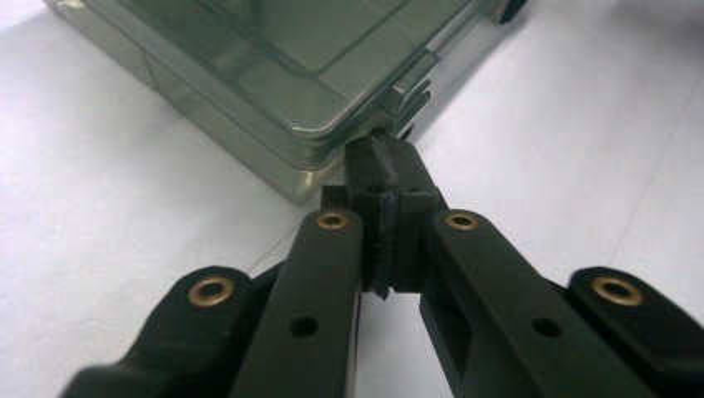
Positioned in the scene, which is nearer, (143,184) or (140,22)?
(140,22)

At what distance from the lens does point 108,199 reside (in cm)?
11.0

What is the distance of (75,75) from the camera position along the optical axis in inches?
4.95

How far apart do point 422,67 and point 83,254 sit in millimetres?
112

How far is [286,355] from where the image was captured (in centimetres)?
4.9

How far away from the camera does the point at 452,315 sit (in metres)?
0.076

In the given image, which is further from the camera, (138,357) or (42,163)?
(42,163)

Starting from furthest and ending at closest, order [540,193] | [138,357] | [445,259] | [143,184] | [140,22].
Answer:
[540,193]
[143,184]
[140,22]
[445,259]
[138,357]

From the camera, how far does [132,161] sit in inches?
4.59

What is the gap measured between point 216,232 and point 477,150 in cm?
10.3

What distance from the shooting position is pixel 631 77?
0.183 meters

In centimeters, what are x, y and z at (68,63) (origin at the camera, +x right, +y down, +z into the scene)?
(-10.1, -4.8, 12.7)

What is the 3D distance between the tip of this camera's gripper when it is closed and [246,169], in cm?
4.4

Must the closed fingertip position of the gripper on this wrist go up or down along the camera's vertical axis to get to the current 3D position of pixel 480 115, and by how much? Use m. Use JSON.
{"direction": "up", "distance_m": 0.031}

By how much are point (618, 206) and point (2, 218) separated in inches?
8.43

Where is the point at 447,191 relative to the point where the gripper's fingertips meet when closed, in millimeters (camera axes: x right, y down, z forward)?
(31, 2, 26)

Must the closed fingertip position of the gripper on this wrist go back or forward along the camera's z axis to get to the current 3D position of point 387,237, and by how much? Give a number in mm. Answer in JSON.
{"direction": "back", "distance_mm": 20}

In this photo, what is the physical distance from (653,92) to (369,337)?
191 mm

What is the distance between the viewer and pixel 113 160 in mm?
116

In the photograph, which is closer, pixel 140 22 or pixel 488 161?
pixel 140 22

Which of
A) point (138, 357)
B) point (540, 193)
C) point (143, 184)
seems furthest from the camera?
point (540, 193)

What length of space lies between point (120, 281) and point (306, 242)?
6.4cm

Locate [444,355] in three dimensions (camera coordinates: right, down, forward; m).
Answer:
(0.020, 0.033, 0.077)

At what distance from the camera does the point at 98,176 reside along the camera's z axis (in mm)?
113

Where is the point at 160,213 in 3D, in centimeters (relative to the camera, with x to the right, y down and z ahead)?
(-6.0, 0.4, 11.2)

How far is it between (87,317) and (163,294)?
1.9 centimetres

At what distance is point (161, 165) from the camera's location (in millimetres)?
118
